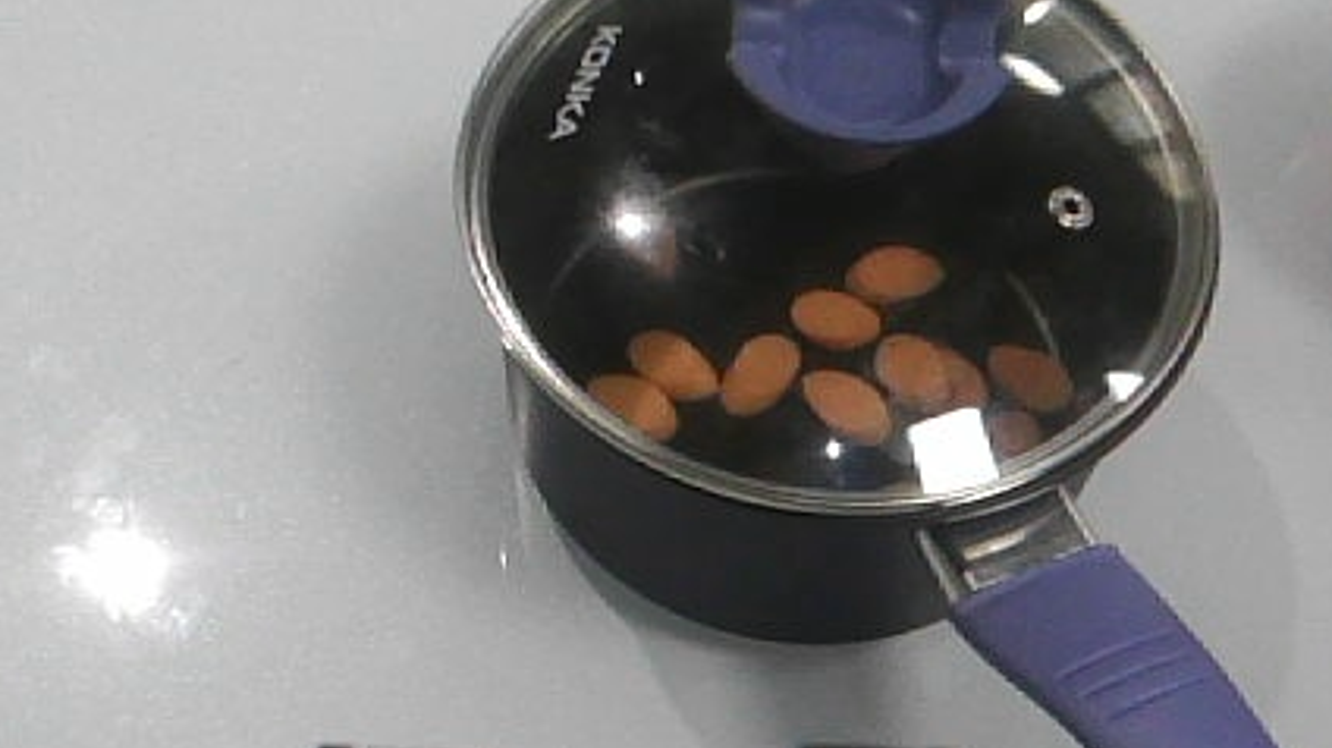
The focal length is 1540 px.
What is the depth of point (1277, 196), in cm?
46.9
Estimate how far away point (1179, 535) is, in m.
0.415
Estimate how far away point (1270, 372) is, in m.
0.441
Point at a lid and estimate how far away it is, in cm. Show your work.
Pixel: (962, 293)
Edges: (463, 209), (1214, 209)
Apparent span = 1214 - 463 = 751 px
Physical span: about 17.2 cm
Depth = focal length * physical span / apparent span = 1540 * 17.2 / 751 = 35.3 cm
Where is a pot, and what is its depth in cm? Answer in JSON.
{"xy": [774, 111], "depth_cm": 30.0}
